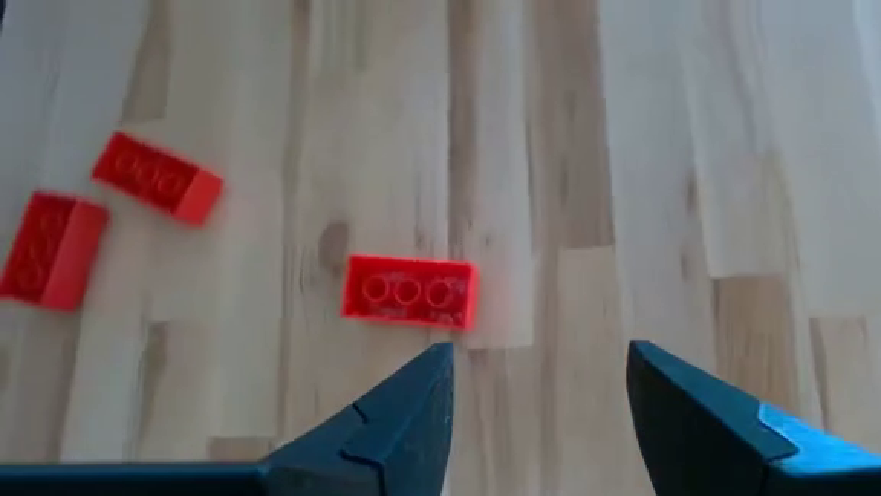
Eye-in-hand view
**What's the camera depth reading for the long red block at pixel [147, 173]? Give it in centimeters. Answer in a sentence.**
I'd estimate 27.5 centimeters.

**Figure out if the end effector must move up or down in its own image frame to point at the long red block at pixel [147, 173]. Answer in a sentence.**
Move up in the image.

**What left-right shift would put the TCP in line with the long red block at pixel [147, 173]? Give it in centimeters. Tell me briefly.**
Approximately 20.8 centimeters left.

